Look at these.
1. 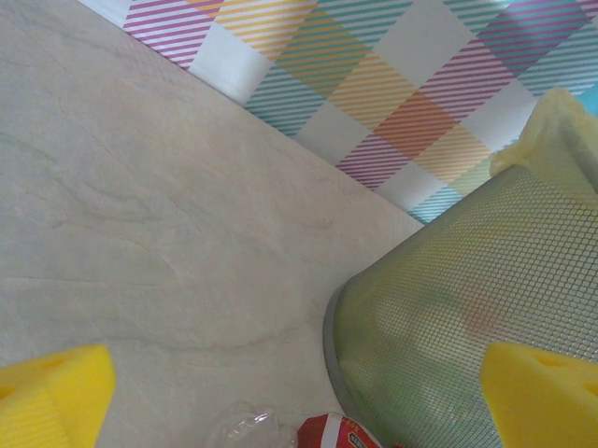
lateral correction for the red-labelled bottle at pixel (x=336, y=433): right
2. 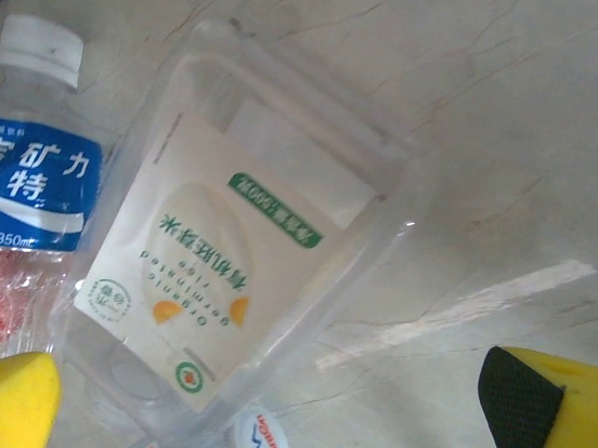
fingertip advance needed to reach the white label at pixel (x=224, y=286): 3.9 centimetres
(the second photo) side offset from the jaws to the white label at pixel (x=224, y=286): 1.3 centimetres to the left
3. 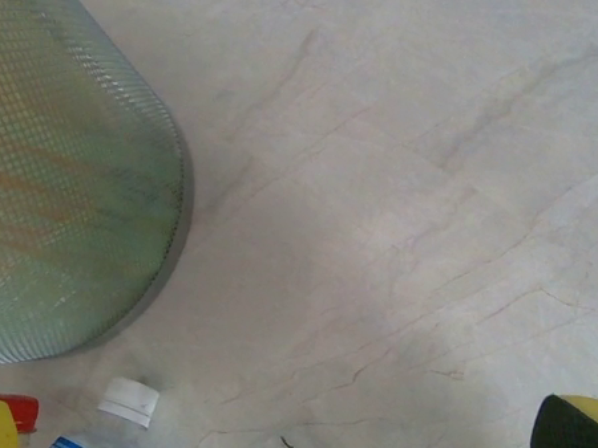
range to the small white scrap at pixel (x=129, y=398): 29.9 centimetres
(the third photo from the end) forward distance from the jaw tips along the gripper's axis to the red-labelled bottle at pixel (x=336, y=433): 10.8 centimetres
